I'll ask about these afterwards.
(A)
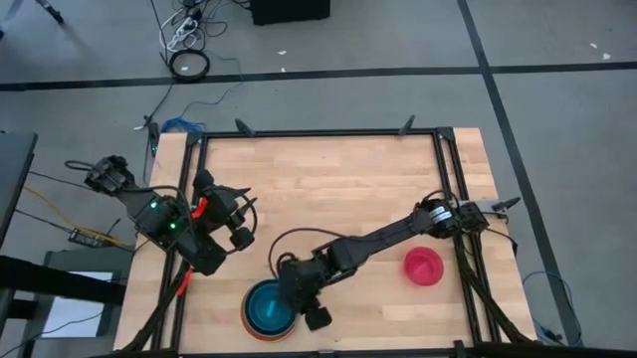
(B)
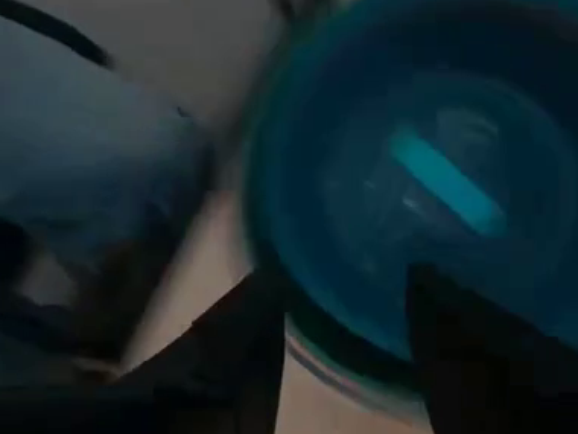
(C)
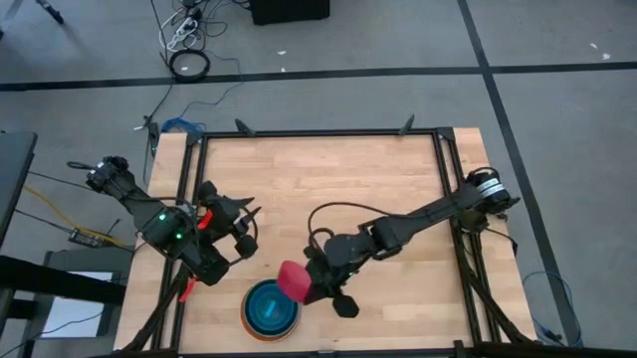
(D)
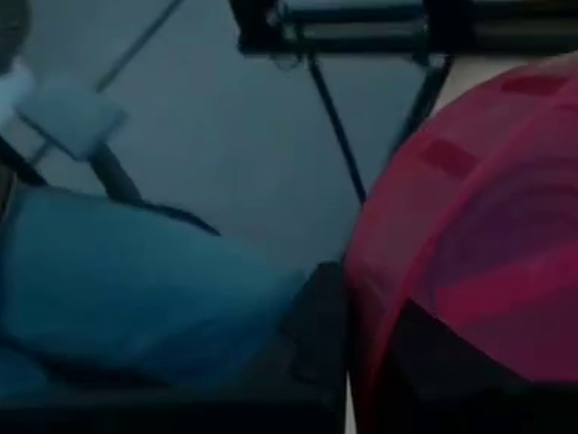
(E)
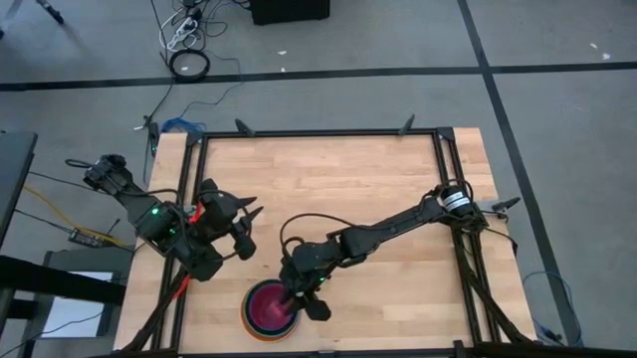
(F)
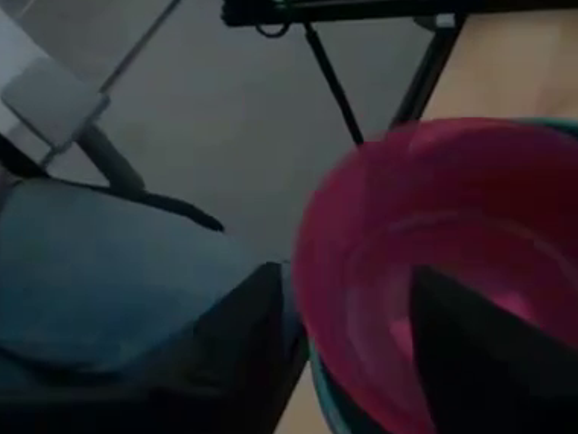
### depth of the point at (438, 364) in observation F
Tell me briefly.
Looks like 8.4 cm.

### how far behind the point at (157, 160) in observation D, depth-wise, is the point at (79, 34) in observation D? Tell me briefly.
Approximately 81.0 cm.

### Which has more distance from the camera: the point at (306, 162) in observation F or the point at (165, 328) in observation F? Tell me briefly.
I'd go with the point at (306, 162) in observation F.

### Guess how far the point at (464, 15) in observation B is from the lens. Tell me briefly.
I'd estimate 17.3 cm.

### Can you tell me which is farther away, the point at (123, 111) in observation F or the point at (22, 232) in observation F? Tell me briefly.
I'd go with the point at (123, 111) in observation F.

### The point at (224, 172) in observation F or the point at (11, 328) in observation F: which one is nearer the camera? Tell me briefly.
The point at (11, 328) in observation F, I think.

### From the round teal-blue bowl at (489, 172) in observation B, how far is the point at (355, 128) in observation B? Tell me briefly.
My estimate is 5.2 cm.

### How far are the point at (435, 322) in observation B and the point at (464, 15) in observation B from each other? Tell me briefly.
That's roughly 13.3 cm.

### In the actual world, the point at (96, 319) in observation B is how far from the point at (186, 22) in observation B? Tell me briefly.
Around 98.8 cm.

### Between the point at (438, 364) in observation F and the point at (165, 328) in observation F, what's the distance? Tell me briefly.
I'd say 49.2 cm.

